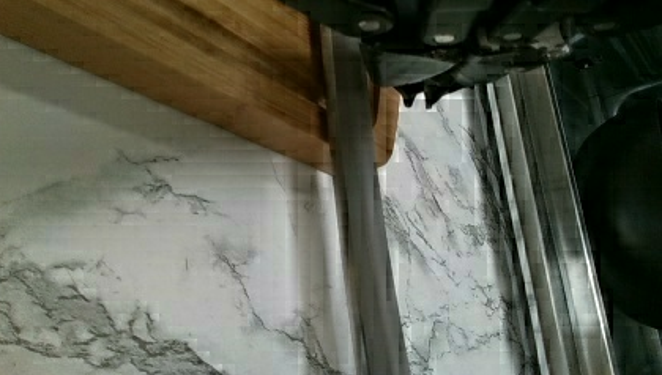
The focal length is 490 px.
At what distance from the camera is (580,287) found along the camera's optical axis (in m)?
0.288

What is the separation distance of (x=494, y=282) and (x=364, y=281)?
17.3 centimetres

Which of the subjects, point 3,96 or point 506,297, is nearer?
point 3,96

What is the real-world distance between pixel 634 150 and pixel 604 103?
204mm

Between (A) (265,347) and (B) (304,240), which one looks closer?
(A) (265,347)

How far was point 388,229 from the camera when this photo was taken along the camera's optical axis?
23.4cm

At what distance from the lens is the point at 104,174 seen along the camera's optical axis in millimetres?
138

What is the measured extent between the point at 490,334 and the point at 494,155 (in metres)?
0.126

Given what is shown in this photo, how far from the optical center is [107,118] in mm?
142

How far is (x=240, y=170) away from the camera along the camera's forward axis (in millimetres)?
174

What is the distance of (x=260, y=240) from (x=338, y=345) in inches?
2.09

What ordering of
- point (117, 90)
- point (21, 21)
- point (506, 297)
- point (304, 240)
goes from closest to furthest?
point (21, 21), point (117, 90), point (304, 240), point (506, 297)

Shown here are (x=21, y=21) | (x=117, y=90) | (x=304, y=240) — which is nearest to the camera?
(x=21, y=21)

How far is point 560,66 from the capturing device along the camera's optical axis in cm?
41.3

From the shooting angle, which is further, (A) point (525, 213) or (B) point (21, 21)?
(A) point (525, 213)

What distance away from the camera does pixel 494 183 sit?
0.339m

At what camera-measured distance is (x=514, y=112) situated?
12.82 inches

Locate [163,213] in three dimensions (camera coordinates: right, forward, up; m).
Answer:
(-0.051, 0.148, -0.008)

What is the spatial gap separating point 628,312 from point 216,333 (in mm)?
285

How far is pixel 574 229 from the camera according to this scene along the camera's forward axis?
29.3 cm

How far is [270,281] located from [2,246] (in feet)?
0.269

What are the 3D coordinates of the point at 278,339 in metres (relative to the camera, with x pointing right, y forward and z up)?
(-0.018, 0.169, -0.052)

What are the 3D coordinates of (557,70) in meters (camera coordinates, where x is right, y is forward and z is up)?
(0.190, 0.406, 0.099)
